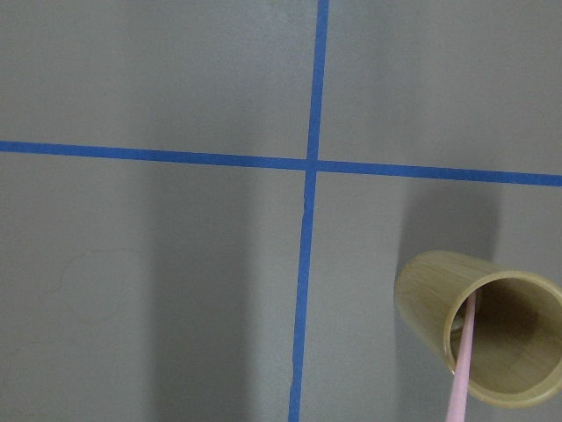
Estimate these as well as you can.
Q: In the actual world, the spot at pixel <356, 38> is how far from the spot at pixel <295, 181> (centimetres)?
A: Approximately 13.9 centimetres.
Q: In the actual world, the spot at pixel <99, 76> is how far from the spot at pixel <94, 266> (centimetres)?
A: Approximately 17.7 centimetres.
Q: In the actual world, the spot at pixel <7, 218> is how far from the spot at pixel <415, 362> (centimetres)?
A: Approximately 40.2 centimetres.
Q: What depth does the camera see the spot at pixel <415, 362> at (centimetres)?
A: 36.7 centimetres, roughly.
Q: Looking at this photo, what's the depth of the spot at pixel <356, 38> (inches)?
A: That's 14.4 inches.
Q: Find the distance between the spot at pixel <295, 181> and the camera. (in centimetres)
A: Around 36.9 centimetres.
